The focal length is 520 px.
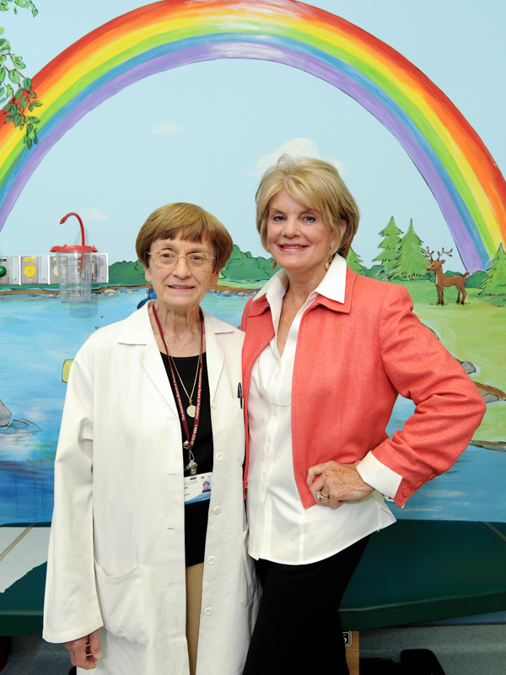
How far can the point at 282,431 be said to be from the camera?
1.53 metres

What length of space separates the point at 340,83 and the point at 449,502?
2166 mm

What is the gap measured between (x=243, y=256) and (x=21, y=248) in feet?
3.62

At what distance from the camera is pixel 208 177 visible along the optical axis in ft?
8.34

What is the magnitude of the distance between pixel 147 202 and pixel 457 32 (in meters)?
1.71

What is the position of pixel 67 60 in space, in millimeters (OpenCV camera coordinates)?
(-877, -1312, 2457)

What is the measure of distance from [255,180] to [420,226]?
2.82 feet

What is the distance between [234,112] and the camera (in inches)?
98.8

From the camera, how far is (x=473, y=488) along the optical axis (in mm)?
2666

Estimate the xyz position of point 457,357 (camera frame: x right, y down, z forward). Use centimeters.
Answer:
(104, 10, 263)

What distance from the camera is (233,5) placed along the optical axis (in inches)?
94.9

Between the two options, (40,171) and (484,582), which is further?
(40,171)

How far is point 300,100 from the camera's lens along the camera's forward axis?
2.51m

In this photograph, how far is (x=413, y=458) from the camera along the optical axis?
4.69ft

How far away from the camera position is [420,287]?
104 inches

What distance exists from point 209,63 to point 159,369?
1686 millimetres

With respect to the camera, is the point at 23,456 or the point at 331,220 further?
the point at 23,456

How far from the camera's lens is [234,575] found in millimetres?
1597

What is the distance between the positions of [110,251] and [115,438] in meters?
1.33

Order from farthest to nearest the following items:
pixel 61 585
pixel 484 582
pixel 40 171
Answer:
pixel 40 171 > pixel 484 582 > pixel 61 585

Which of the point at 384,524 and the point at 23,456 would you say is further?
the point at 23,456

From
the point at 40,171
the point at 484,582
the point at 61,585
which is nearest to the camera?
the point at 61,585

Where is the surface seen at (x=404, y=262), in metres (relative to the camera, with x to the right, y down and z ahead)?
(0.76, -0.38, 2.62)
